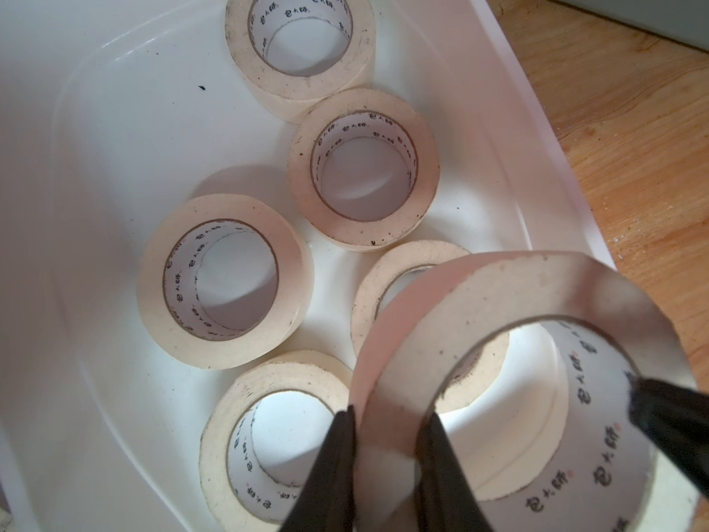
Compared with pixel column 480, row 405, is pixel column 571, row 374 closer to the camera? Answer in JSON.
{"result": true}
Depth reading at pixel column 239, row 494? (in cm) Roughly is fine. Answer in JSON.
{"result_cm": 21}
How far does pixel column 697, row 92 lie from the point of view of this shot? (in cm) Roughly is fine. Answer in JSON.
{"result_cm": 24}
